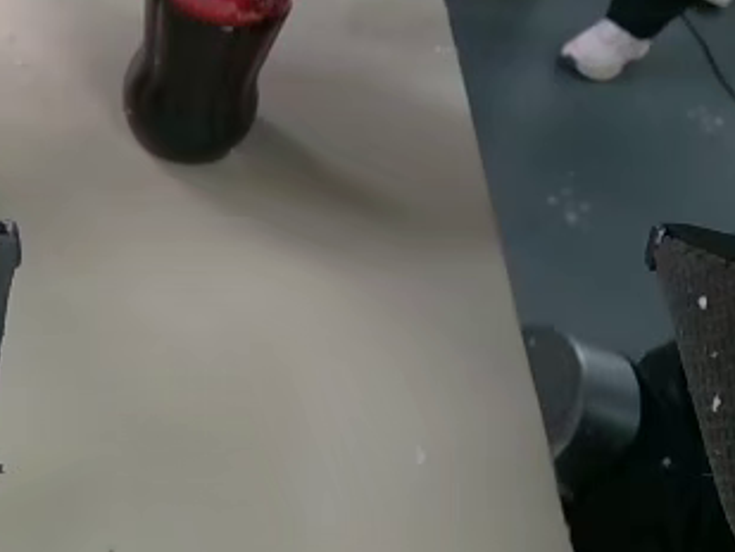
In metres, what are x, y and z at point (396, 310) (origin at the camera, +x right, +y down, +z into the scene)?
(0.009, 0.012, 0.353)

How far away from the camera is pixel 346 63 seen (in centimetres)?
42.9

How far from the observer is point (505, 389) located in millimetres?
349

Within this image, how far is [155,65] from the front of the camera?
13.03 inches

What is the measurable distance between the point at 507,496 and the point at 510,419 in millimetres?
30

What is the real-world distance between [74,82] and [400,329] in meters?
0.16

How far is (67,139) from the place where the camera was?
0.35 meters

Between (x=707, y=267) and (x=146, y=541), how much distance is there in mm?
209

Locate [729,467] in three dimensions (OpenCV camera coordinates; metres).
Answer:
(0.033, 0.018, 0.094)

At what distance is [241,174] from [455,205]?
0.09 m

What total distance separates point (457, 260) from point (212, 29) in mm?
136

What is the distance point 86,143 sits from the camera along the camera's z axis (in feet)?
1.15

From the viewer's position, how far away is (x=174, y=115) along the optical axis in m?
0.34

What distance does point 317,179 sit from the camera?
0.38m

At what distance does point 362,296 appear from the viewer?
0.35 metres

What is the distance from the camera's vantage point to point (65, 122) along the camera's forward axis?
13.83 inches

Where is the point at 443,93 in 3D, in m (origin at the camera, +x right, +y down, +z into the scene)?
(0.035, -0.086, 0.439)

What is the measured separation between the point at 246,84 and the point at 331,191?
0.195 feet
